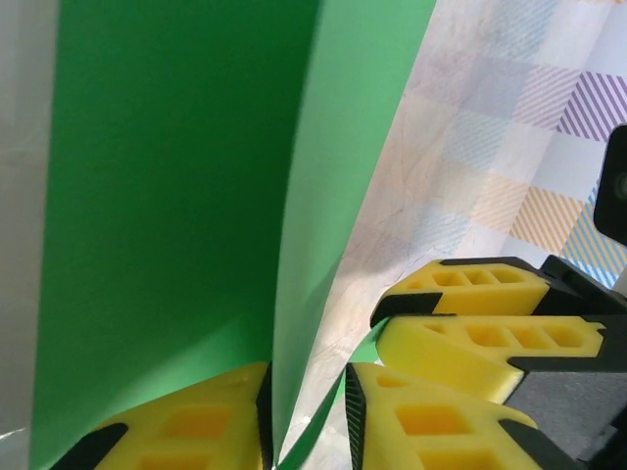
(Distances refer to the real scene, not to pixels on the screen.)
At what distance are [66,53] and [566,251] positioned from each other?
0.68 meters

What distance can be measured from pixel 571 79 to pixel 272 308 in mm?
517

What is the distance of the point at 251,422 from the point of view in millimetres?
63

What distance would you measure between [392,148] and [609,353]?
9.2 centimetres

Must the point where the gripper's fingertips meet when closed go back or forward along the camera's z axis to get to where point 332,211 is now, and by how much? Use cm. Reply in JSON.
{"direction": "forward", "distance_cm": 2.8}

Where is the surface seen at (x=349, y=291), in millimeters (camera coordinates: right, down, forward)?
(18, 24, 165)

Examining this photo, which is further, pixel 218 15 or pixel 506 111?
pixel 506 111

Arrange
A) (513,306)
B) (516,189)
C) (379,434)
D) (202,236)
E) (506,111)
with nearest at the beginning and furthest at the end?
(379,434)
(202,236)
(513,306)
(506,111)
(516,189)

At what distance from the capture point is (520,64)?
9.45 inches

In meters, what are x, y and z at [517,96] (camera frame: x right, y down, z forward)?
(0.150, -0.100, 0.272)

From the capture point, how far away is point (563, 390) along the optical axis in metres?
0.10

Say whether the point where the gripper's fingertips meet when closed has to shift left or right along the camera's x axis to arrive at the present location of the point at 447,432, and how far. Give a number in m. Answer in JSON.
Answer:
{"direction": "right", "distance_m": 0.024}

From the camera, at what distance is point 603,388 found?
102 mm

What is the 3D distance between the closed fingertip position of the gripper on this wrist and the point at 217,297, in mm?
31

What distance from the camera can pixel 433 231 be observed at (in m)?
0.24

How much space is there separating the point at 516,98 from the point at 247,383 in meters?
0.28

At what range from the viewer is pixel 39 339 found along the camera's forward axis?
0.06 m

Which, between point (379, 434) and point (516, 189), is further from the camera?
point (516, 189)

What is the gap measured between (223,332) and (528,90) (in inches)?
11.80

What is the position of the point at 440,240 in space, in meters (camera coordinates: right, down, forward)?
(0.090, 0.003, 0.260)

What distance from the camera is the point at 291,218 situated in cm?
10.5

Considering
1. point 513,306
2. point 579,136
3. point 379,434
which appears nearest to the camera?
point 379,434

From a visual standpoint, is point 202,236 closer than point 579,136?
Yes

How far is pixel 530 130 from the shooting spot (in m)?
0.37

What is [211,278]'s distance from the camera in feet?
0.30

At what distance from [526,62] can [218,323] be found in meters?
0.27

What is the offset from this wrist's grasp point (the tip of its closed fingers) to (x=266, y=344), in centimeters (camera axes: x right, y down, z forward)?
(-1.4, 0.0, 3.1)
